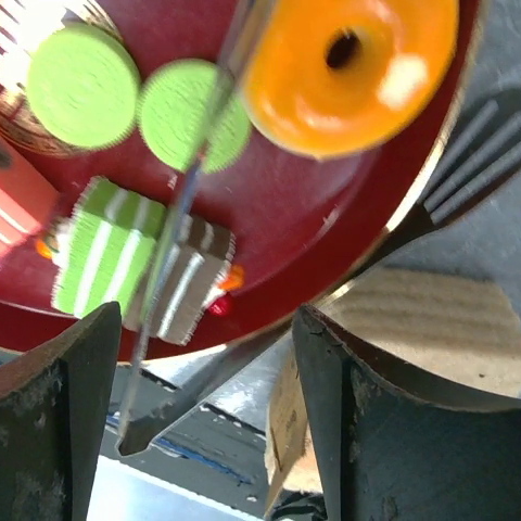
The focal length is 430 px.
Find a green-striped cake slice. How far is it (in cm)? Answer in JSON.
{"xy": [117, 223], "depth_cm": 17.5}
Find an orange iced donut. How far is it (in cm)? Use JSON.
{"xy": [344, 71], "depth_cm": 13.3}
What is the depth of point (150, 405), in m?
0.310
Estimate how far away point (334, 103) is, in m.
0.135
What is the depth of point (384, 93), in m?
0.132
